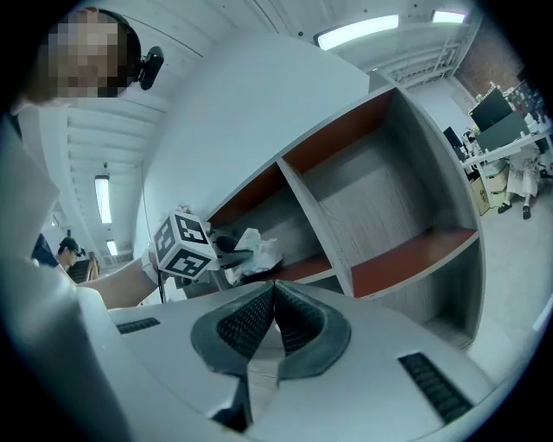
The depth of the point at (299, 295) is 3 in.
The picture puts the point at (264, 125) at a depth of 15 in.
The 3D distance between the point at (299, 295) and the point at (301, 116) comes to 17 in.
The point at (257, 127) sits 15 in from the camera.
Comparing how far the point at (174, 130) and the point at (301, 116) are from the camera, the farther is the point at (174, 130).
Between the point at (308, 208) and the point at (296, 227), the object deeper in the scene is the point at (296, 227).
